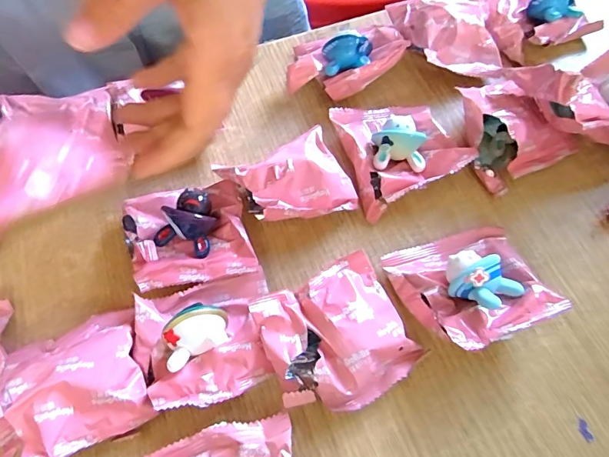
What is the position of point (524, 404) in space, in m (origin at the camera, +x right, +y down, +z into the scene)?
(0.117, 0.093, 0.232)

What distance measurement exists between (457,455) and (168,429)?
0.491 ft

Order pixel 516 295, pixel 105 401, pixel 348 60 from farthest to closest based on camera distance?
pixel 348 60 > pixel 516 295 > pixel 105 401

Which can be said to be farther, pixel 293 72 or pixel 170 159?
pixel 293 72

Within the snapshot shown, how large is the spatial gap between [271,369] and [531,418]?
0.139 m

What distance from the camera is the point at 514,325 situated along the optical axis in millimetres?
218

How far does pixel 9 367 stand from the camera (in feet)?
0.735

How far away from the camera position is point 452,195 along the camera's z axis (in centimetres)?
28.5

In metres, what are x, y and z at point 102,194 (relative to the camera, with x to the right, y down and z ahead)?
(-0.132, -0.022, 0.285)

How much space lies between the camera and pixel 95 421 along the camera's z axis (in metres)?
0.212

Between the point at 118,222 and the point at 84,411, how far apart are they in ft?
0.377

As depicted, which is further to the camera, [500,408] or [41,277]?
[41,277]

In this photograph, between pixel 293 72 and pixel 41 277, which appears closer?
pixel 41 277

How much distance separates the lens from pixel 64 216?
27.9cm

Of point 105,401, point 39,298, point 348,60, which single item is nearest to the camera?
point 105,401

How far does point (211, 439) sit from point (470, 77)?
0.931ft

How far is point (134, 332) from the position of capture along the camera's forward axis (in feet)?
0.767

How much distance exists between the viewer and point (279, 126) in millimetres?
308

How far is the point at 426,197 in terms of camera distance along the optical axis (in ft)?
0.931

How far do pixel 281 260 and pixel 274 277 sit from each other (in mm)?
11

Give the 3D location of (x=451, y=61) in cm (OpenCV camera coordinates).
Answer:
(10.4, -11.8, 30.8)

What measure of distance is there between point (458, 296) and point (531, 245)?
7.0 cm

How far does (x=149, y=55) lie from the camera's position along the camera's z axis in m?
0.451
